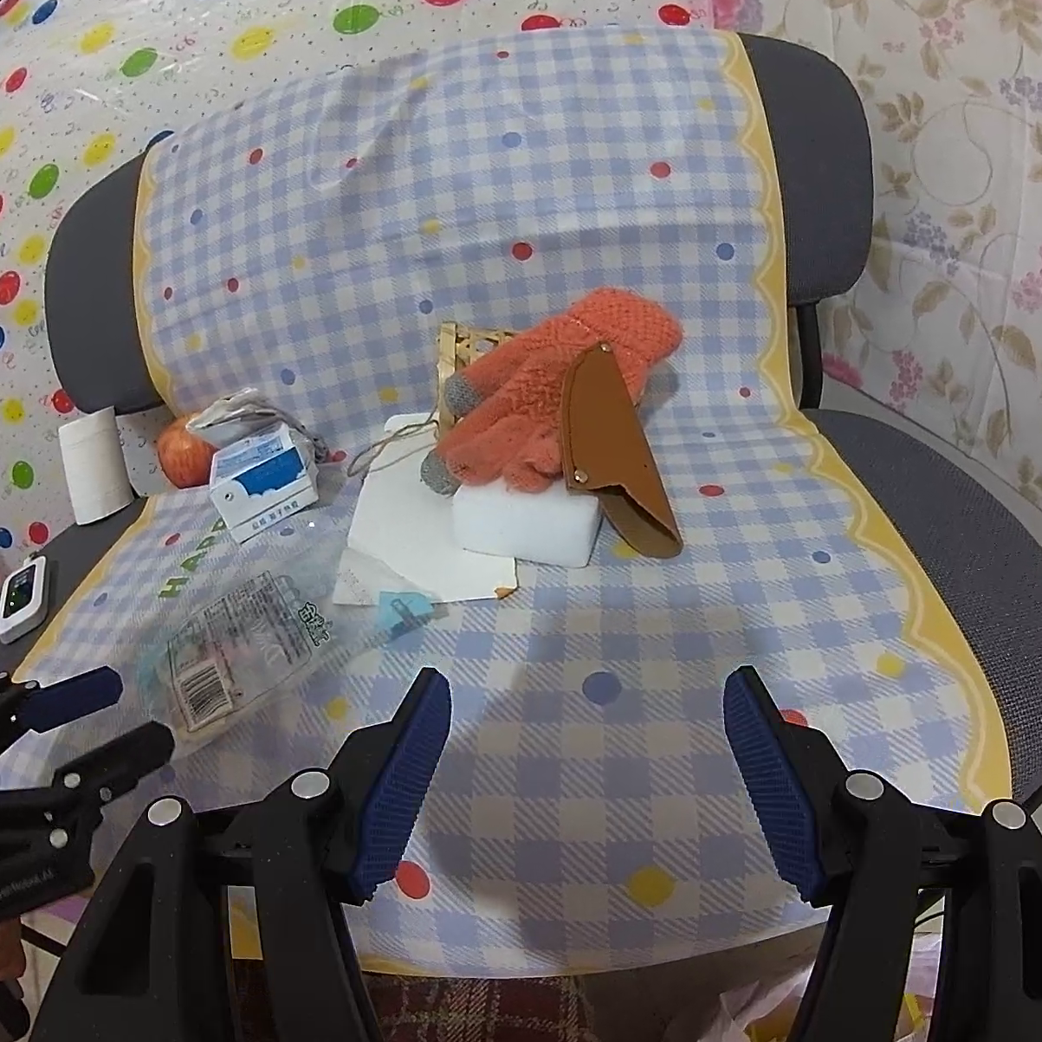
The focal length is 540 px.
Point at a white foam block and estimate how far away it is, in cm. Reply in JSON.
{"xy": [552, 527], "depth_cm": 25.4}
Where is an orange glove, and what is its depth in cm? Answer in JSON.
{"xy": [503, 401], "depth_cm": 29.6}
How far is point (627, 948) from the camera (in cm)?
14.8
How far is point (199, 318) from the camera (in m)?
0.348
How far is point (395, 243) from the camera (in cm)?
35.3
